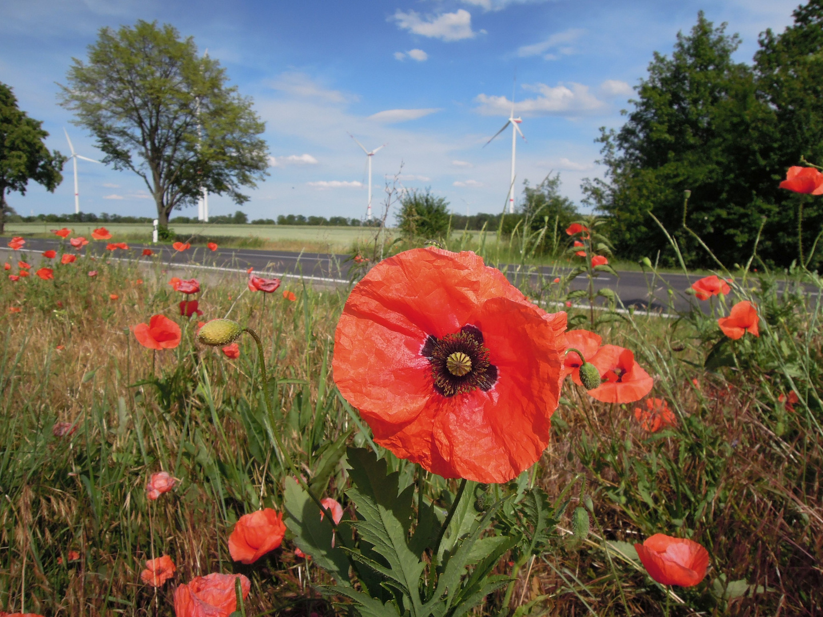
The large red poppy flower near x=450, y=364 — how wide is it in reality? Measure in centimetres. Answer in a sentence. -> The large red poppy flower near x=450, y=364 measures 8.1 centimetres across.
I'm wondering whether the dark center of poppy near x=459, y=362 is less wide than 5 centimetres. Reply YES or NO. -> YES
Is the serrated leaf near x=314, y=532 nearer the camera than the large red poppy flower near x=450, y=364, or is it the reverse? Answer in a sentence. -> Measured from the camera, the closer of the serrated leaf near x=314, y=532 and the large red poppy flower near x=450, y=364 is the large red poppy flower.
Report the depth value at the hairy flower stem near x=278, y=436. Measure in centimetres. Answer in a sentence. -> In this image, the depth of the hairy flower stem near x=278, y=436 is roughly 19.7 centimetres.
